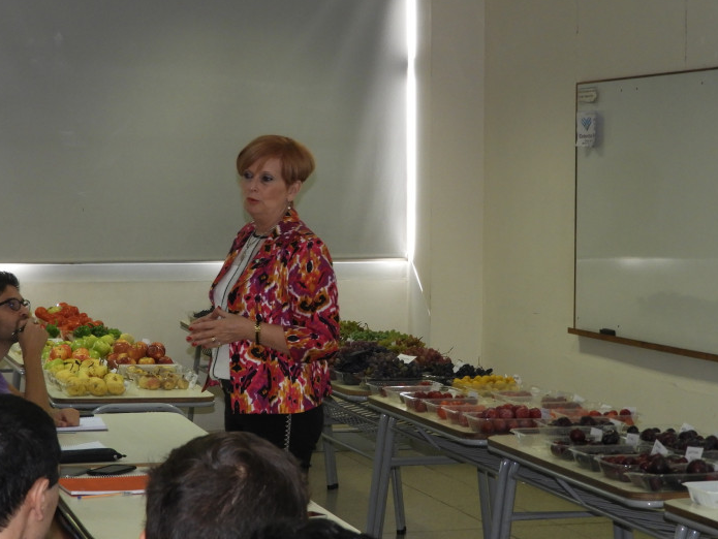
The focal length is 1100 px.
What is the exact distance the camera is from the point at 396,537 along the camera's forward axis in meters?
5.54

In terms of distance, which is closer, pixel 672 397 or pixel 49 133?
pixel 672 397

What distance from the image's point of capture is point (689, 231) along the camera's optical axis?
18.0ft

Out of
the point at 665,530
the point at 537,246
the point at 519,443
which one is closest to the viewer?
the point at 665,530

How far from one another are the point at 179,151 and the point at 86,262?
1006mm

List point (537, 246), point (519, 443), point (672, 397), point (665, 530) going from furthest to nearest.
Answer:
point (537, 246) > point (672, 397) > point (519, 443) > point (665, 530)

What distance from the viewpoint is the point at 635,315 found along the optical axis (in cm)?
595

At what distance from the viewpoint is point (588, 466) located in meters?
3.24

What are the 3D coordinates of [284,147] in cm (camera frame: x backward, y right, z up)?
(-364, -25, 40)

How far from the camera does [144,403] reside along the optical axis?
4.51m

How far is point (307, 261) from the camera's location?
11.7ft

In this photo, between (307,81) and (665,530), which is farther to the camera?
(307,81)

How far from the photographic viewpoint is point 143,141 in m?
7.62

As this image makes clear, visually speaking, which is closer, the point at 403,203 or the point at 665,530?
the point at 665,530

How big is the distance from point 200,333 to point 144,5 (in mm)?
4730

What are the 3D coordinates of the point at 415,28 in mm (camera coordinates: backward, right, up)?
(-8003, 406, 1730)

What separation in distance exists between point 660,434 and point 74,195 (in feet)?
16.8

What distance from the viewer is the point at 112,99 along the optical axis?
758cm

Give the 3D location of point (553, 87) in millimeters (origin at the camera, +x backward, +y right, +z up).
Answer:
(-6826, 1185, 1113)

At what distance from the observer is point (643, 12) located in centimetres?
592

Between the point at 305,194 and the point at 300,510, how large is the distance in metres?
6.53

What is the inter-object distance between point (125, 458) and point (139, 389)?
1425mm

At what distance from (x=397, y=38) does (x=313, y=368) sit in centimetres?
491
